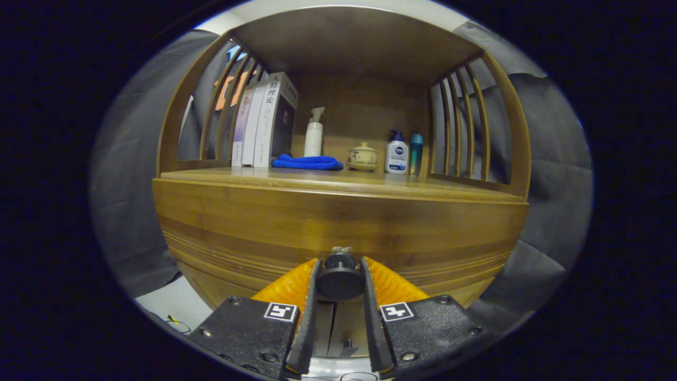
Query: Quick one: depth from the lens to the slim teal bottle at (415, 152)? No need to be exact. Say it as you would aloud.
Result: forty-six centimetres
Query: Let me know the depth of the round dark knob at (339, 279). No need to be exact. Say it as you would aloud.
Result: ten centimetres
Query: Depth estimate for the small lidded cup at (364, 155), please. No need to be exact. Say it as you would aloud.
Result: forty centimetres
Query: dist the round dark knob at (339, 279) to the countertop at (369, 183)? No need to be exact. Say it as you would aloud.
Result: nine centimetres
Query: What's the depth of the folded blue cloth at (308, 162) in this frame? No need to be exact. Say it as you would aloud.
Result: thirty-four centimetres
